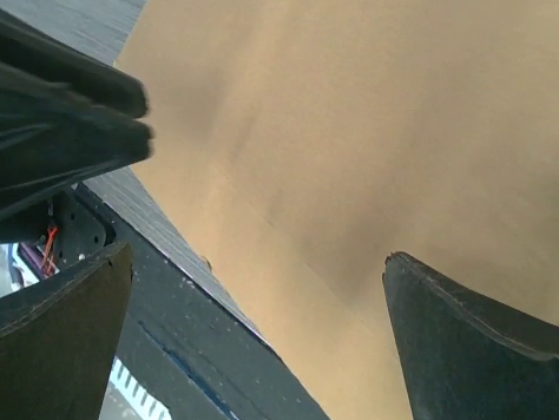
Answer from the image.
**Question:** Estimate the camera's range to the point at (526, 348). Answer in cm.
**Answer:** 7.4 centimetres

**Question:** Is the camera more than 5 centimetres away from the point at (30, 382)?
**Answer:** yes

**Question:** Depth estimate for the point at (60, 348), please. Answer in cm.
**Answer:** 9.9 centimetres

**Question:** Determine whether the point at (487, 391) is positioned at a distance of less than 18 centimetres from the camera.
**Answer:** yes

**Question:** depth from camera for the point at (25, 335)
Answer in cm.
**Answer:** 8.4 centimetres

